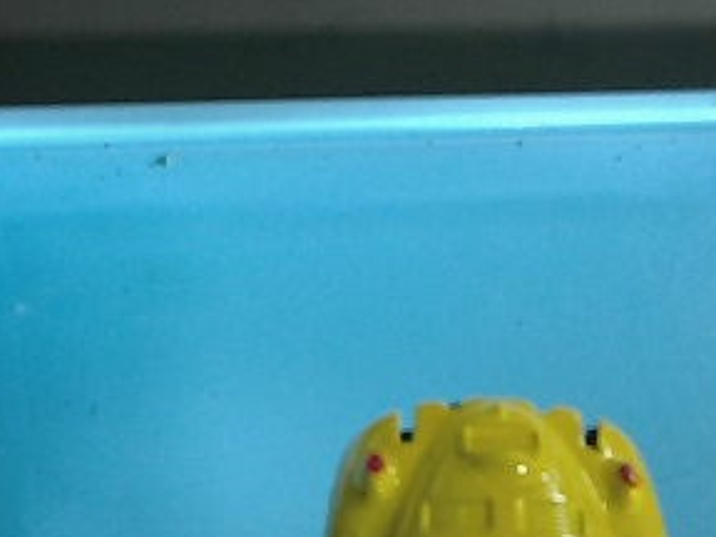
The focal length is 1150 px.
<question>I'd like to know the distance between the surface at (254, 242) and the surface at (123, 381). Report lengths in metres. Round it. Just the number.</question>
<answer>0.05</answer>
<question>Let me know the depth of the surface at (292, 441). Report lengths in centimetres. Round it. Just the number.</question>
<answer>30</answer>
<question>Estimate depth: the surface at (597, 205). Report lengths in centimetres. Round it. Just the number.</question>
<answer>30</answer>
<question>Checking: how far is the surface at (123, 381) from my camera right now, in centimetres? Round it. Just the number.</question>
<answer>30</answer>
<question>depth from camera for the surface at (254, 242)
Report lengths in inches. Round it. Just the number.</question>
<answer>12</answer>
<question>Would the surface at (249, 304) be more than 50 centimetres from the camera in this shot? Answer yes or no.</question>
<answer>no</answer>
